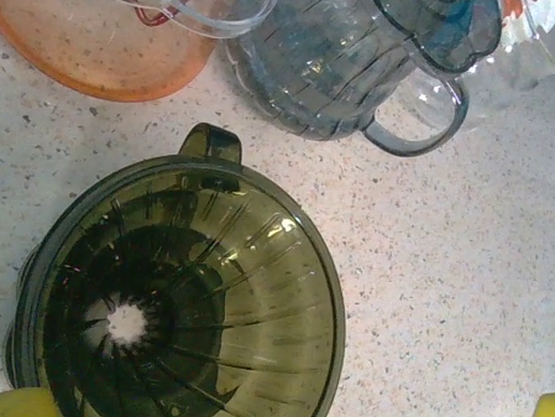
the point at (235, 266) observed depth - 7.2in.
the point at (50, 57) / the point at (187, 82) distance - 2.4in.
sensor-to-point at (304, 43) distance - 8.9in.
camera depth of the point at (50, 57) - 8.3in.
the point at (174, 48) range from camera - 9.5in.
